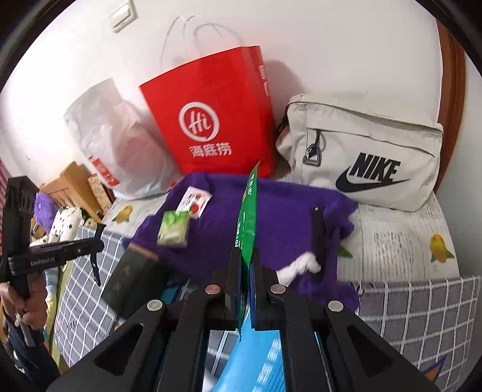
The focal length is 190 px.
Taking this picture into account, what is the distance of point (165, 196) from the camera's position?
17.57 inches

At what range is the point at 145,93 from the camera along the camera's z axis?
0.951 ft

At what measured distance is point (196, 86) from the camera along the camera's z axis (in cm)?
26.4

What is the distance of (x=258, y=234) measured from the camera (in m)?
0.311

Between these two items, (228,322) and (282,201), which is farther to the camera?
(282,201)

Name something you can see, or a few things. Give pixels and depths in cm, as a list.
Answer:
- green packet (247, 217): 12.5 cm
- blue tissue pack (256, 356): 14.0 cm
- purple cloth (271, 210): 33.7 cm
- beige Nike bag (368, 156): 24.5 cm
- crumpled white tissue (301, 265): 22.8 cm

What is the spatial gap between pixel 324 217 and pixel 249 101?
0.226 metres

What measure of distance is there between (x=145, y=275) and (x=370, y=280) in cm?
33.4

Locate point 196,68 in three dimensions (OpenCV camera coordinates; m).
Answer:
(-0.079, -0.226, 0.238)

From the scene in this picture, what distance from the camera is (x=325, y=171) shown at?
0.289 metres

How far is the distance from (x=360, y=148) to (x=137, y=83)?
56.3 cm

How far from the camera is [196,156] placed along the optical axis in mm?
391

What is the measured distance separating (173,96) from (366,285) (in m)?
0.444

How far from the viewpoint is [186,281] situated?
0.273 metres

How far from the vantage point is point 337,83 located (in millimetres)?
305

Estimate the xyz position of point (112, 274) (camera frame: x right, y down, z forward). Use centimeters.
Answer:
(-22.3, 11.6, 23.9)

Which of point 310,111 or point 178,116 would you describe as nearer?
point 310,111

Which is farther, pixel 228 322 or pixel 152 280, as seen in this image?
pixel 152 280
